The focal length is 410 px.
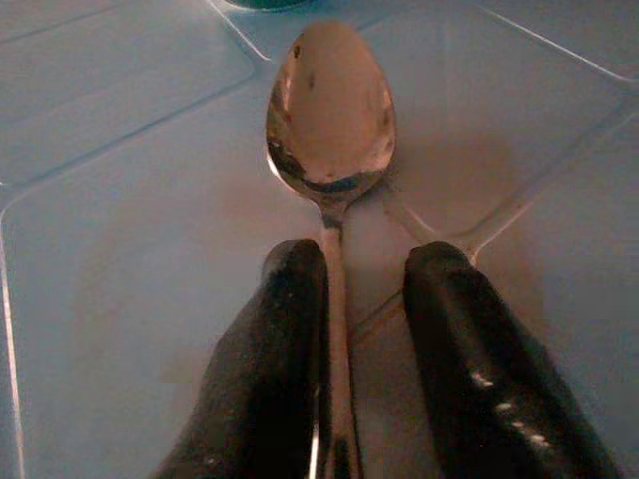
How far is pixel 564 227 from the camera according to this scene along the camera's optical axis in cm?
11.0

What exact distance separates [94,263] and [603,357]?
12.8cm

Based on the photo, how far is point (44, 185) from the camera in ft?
0.412

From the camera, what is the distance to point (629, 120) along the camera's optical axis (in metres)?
0.132

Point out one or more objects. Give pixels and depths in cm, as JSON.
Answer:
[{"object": "spoon", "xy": [329, 111], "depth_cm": 12.1}]

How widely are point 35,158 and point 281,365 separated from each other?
0.393 ft

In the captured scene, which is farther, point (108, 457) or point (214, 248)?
point (214, 248)

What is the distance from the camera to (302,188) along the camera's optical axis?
5.04 inches

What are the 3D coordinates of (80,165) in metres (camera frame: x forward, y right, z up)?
(0.130, -0.077, 0.022)

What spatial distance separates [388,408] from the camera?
0.085 m

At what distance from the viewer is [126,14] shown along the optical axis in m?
0.177

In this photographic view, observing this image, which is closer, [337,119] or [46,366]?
[46,366]

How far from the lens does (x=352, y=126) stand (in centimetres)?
12.0

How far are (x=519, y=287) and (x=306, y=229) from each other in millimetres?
57

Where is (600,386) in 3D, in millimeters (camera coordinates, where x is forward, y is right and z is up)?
(86, 60, -33)

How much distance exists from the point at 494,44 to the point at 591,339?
115 millimetres

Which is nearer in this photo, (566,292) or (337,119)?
(566,292)

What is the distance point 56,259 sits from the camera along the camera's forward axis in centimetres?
11.1
